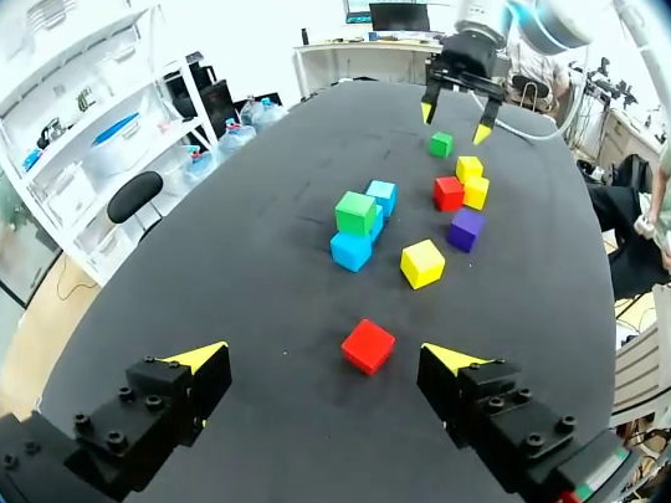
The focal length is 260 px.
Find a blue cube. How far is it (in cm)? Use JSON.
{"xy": [351, 249], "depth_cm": 24.5}
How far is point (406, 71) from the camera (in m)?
2.378
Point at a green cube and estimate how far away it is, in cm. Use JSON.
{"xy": [356, 209], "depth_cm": 23.7}
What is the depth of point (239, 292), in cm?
27.1
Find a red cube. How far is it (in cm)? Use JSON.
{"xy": [367, 348], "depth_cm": 18.4}
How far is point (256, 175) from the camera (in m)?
0.419
